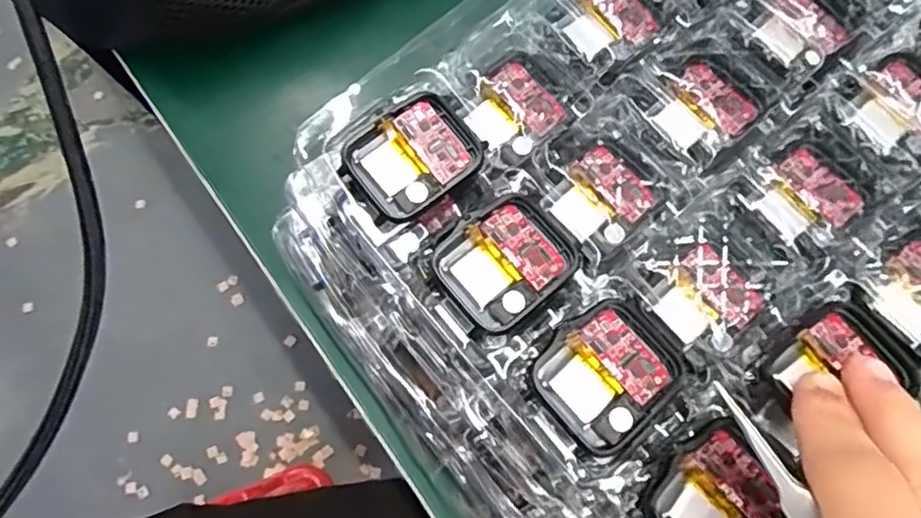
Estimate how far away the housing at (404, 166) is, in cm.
22.6
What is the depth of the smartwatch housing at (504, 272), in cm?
21.5
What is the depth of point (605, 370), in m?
0.20
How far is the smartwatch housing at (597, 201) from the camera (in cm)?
23.0
